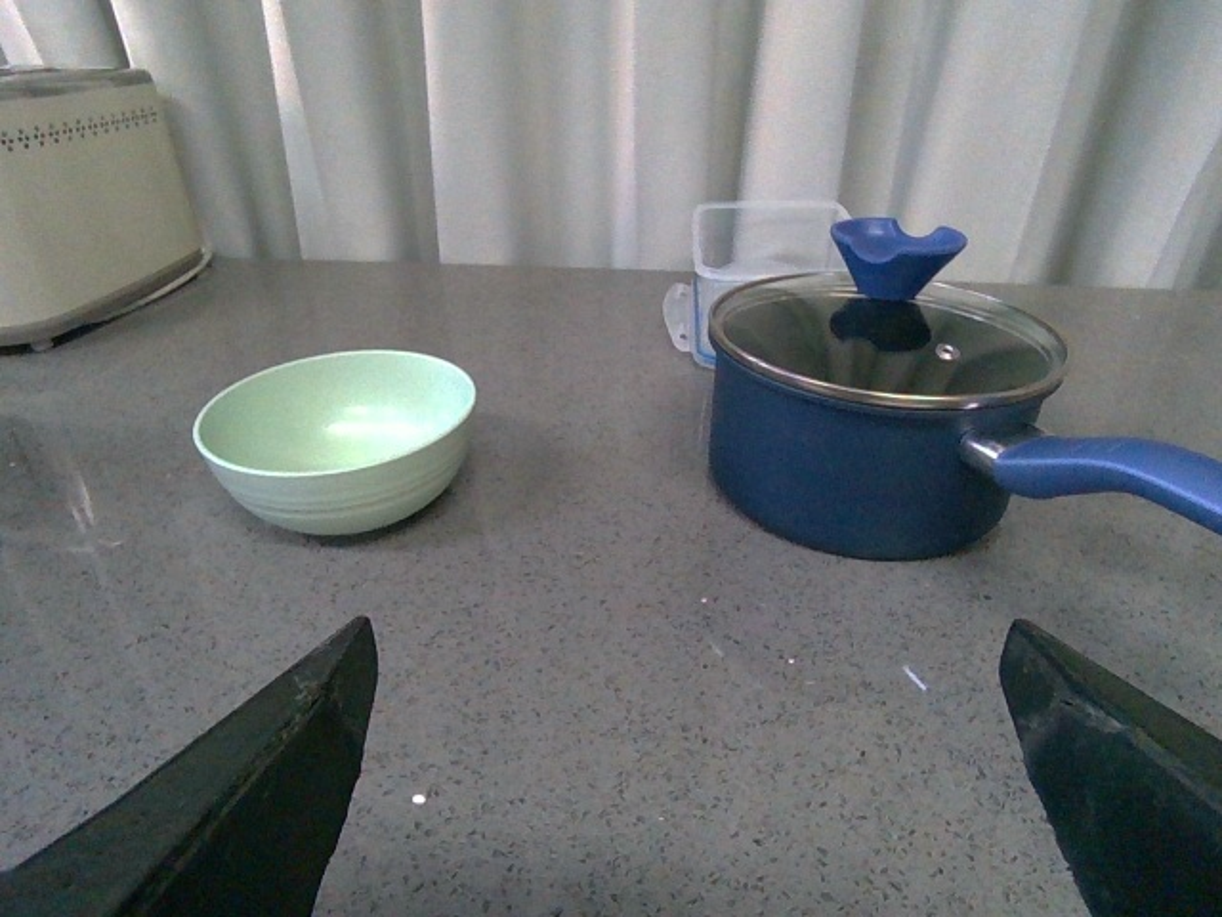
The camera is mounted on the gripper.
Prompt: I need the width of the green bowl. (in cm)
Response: 12.6

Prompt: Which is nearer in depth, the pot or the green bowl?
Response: pot

